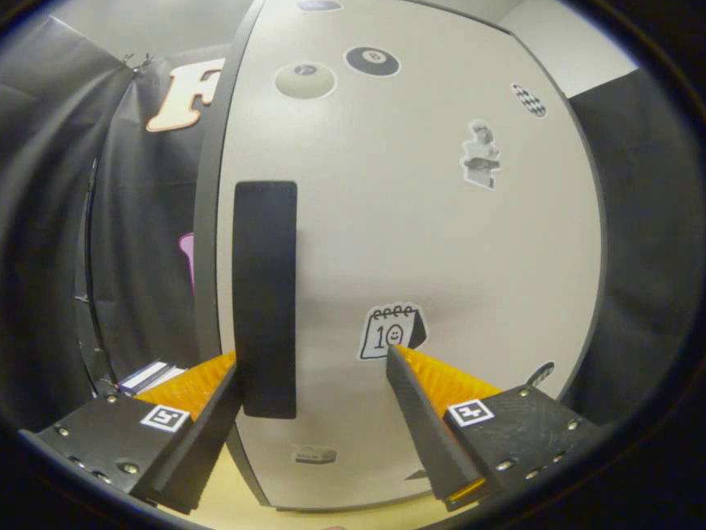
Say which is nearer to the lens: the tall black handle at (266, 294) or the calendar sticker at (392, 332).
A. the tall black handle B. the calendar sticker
A. the tall black handle
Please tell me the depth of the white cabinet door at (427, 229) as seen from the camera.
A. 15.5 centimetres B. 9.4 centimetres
A. 15.5 centimetres
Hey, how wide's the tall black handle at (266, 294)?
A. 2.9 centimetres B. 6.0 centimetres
A. 2.9 centimetres
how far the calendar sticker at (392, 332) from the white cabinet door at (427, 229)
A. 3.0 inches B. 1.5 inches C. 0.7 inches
A. 3.0 inches
